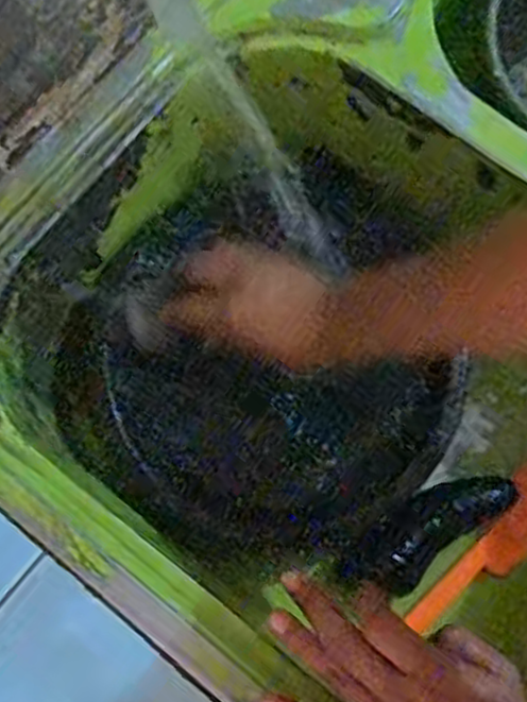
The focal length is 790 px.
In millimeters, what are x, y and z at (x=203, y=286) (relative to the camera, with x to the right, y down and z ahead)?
(-44, -48, 579)

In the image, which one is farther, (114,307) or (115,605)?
(114,307)

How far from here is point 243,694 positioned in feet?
1.350

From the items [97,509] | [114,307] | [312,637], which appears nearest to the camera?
[312,637]

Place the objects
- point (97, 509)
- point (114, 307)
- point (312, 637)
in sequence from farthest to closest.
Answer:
point (114, 307) → point (97, 509) → point (312, 637)

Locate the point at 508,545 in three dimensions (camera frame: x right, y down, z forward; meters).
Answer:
(0.180, 0.143, 0.577)

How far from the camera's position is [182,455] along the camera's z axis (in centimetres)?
57.0

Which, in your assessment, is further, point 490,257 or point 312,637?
point 490,257

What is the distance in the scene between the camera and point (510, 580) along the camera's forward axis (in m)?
0.570

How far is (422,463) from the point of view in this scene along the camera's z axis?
0.592 m

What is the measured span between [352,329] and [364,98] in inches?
6.53

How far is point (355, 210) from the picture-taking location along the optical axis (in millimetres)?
575

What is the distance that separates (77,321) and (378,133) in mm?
250

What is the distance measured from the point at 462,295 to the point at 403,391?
84 mm

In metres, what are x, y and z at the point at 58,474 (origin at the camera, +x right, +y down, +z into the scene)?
(-0.120, 0.072, 0.463)

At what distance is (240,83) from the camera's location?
54.6 centimetres

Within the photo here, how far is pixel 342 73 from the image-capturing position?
0.541 metres

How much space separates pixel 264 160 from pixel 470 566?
0.330 metres

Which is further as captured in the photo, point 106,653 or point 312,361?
point 312,361

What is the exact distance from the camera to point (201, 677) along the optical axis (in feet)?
1.365

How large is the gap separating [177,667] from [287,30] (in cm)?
40.8

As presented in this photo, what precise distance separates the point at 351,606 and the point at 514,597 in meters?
0.209

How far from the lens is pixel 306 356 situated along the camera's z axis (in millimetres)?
596
